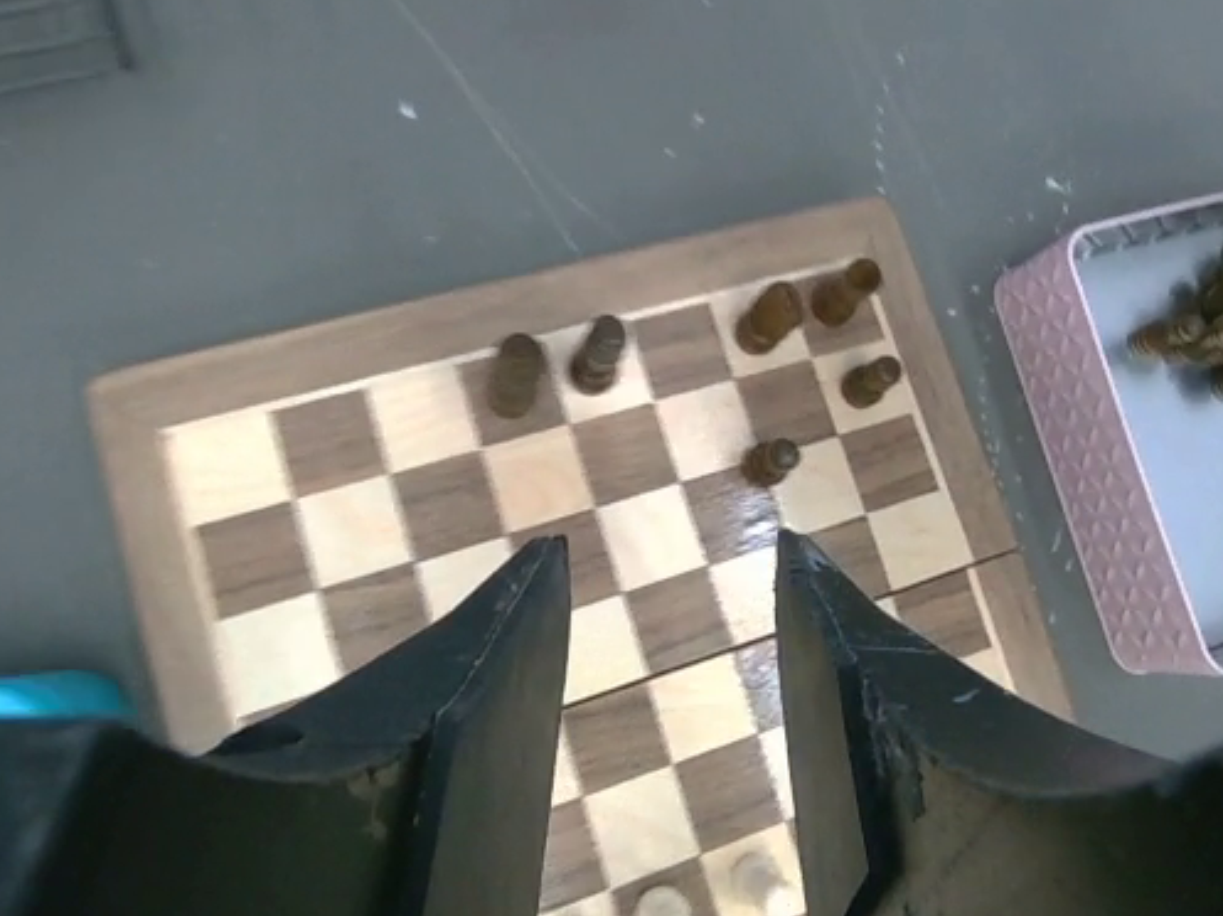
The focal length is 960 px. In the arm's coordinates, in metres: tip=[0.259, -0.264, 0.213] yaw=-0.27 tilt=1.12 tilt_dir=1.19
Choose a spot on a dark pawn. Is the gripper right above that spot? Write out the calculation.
Dark pawn: pixel (596, 358)
Where the gripper would land: (546, 619)
Offset right in the picture ≈ 0.006 m
Offset up in the picture ≈ 0.074 m
Picture right, in the arm's axes = (cos(yaw), sin(yaw)) = (cos(-0.27), sin(-0.27)) = (0.964, -0.267)
Picture up, in the arm's axes = (-sin(yaw), cos(yaw)) = (0.267, 0.964)
Move = offset right * picture right + offset up * picture up = 0.006 * (0.964, -0.267) + 0.074 * (0.267, 0.964) = (0.026, 0.070) m
New position = tip + move = (0.259, -0.264) + (0.026, 0.070) = (0.285, -0.194) m
Distance to move = sqrt(0.026^2 + 0.070^2) = 0.075 m
Lined up (within 0.02 m)? 0.075 >= 0.02, so no
